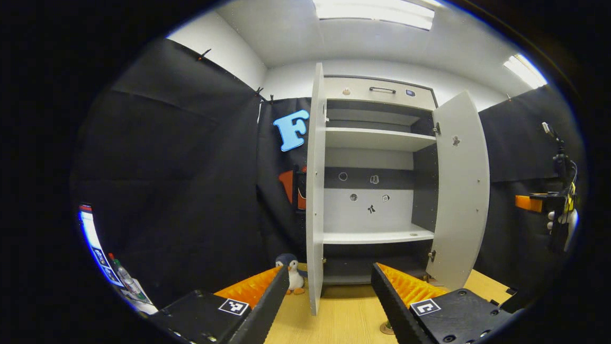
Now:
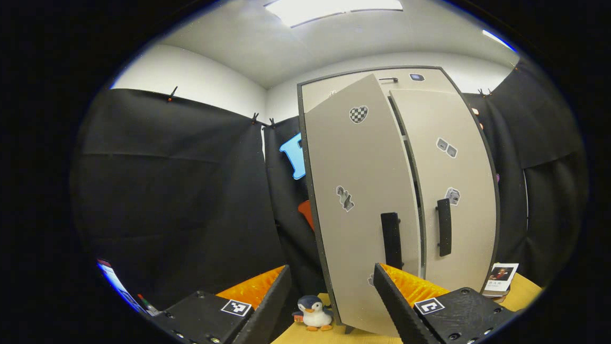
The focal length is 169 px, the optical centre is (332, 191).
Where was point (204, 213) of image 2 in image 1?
[196, 167]
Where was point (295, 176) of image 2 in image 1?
[283, 148]
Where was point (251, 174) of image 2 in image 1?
[243, 139]
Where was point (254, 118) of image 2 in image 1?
[257, 92]
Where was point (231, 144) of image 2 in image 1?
[233, 109]
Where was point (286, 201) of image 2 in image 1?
[268, 169]
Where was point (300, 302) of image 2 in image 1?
[279, 259]
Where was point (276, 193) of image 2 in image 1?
[261, 161]
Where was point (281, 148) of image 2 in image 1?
[275, 122]
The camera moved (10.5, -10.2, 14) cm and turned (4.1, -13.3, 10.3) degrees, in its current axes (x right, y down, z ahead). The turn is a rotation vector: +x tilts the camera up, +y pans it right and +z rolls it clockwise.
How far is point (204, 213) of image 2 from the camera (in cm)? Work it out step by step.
Match in image 1: (196, 167)
Lens distortion: too large to triangulate
Estimated depth ≈ 67.0 cm
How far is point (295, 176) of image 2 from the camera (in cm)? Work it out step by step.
Match in image 1: (283, 148)
Lens distortion: too large to triangulate
Estimated depth ≈ 106.6 cm
